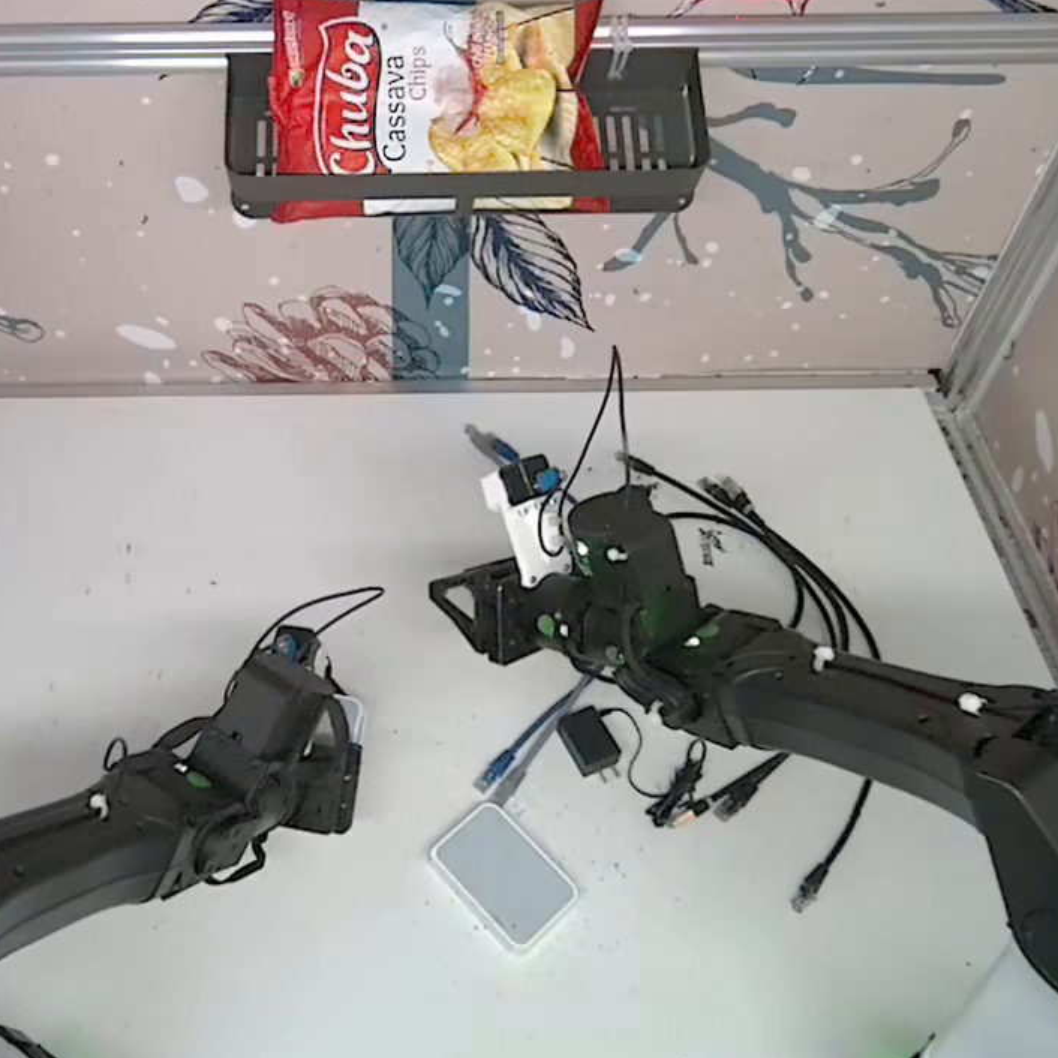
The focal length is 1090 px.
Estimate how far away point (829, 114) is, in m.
1.052
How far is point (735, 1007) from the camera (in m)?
0.835
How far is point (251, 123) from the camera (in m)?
0.977
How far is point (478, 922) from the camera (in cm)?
85.1
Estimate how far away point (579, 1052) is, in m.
0.806
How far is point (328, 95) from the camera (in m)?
0.909
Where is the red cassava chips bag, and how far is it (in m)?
(358, 83), 0.907 m
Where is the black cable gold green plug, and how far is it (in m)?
(714, 489), 1.142 m
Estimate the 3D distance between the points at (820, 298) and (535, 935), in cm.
76.9
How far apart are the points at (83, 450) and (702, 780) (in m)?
0.723
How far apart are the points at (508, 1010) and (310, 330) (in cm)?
73.2
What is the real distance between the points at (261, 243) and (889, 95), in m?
0.633
